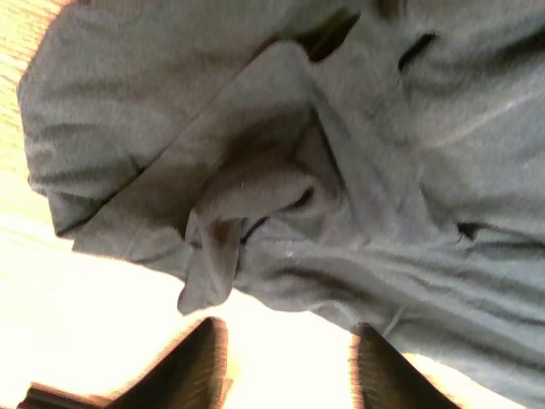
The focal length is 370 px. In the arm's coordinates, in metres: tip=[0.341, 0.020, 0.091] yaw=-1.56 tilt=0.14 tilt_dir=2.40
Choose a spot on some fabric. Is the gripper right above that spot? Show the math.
Fabric: pixel (368, 160)
Where the gripper would land: (305, 197)
Offset right in the picture ≈ 0.025 m
Offset up in the picture ≈ 0.014 m
Picture right, in the arm's axes = (cos(yaw), sin(yaw)) = (cos(-1.56), sin(-1.56)) = (0.011, -1.000)
Picture up, in the arm's axes = (-sin(yaw), cos(yaw)) = (1.000, 0.011)
Move = offset right × picture right + offset up × picture up = 0.025 × (0.011, -1.000) + 0.014 × (1.000, 0.011) = (0.014, -0.025) m
Goal = tip + move = (0.341, 0.020) + (0.014, -0.025) = (0.355, -0.005) m
Distance to move = √(0.014² + (-0.025)²) = 0.029 m
Lined up (within 0.02 m)? 0.029 ≥ 0.02, so no
